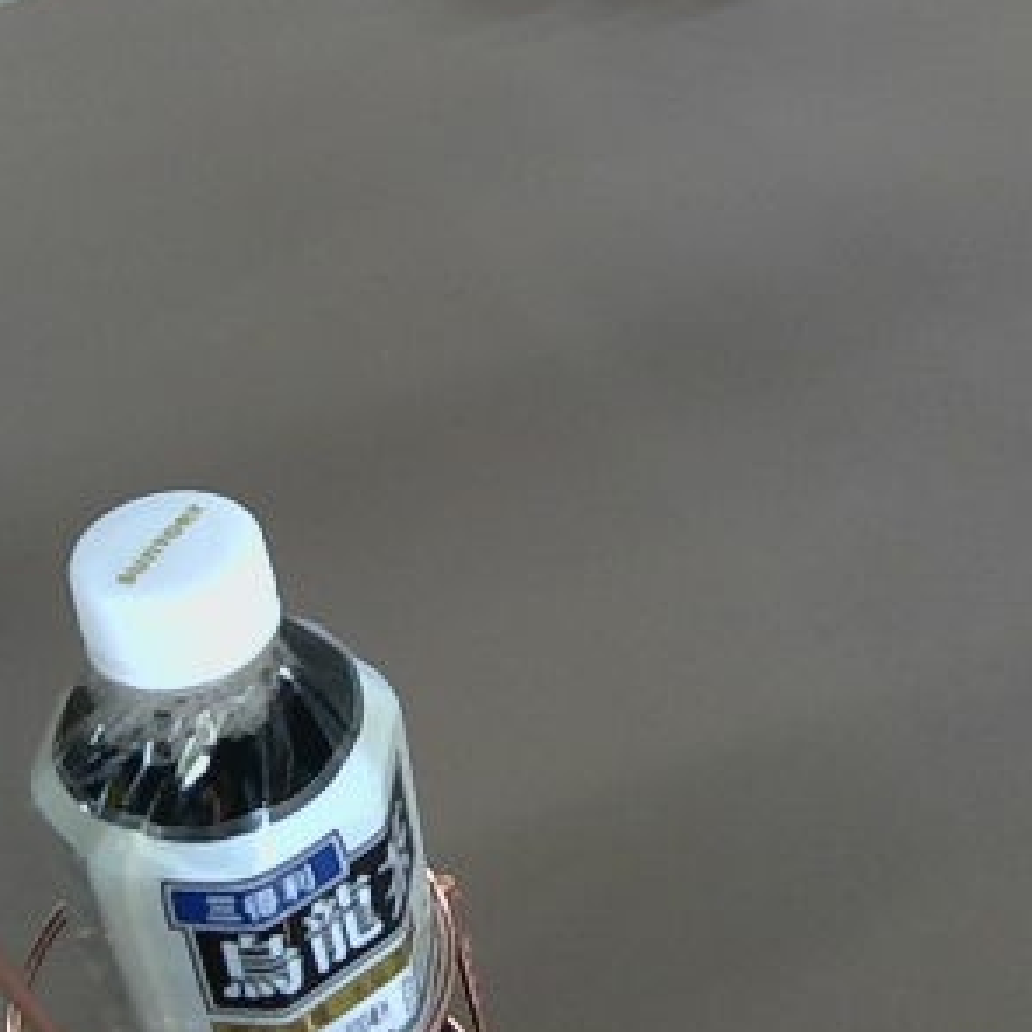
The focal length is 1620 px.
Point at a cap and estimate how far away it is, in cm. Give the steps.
Pixel: (176, 596)
Edge pixels: (80, 617), (268, 563)
Apparent span = sqrt((268 - 80)^2 + (617 - 563)^2) = 196 px
Physical span ≈ 2.9 cm
Distance from the camera = focal length * physical span / apparent span = 1620 * 2.9 / 196 = 24.0 cm
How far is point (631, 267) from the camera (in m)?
0.745
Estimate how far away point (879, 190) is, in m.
0.765
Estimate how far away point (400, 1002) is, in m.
0.285
